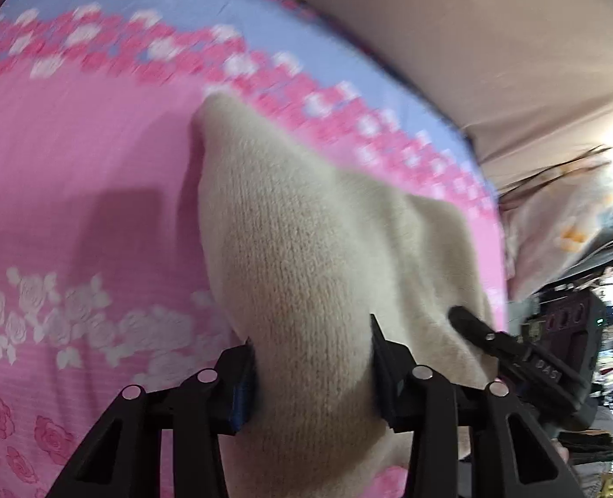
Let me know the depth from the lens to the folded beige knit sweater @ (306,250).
around 100 millimeters
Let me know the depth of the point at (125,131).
around 156 millimeters
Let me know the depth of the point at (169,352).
around 148 millimeters
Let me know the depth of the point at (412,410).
around 63 millimeters
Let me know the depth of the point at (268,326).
around 91 millimeters
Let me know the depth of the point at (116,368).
around 123 millimeters
